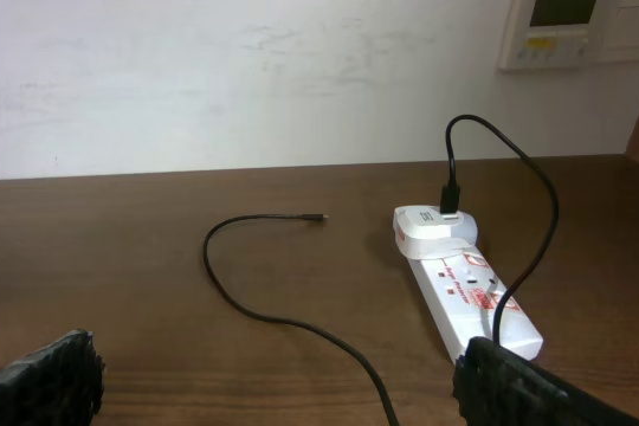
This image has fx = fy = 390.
* **the white plug block at column 463, row 288 L/R:** right
